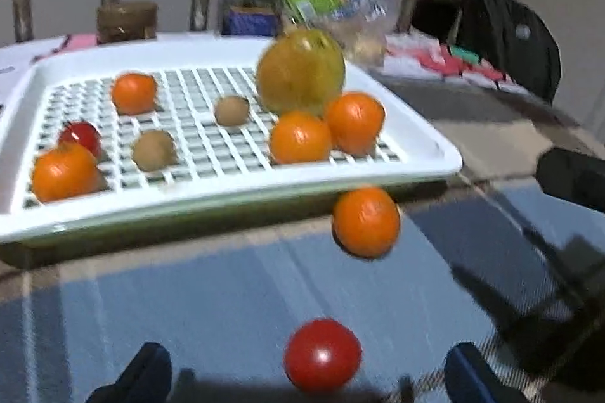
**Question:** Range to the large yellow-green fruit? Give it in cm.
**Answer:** 26.5 centimeters.

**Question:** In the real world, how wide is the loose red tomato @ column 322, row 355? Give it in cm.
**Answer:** 2.9 centimeters.

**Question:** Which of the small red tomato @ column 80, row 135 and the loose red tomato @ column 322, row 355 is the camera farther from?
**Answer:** The small red tomato.

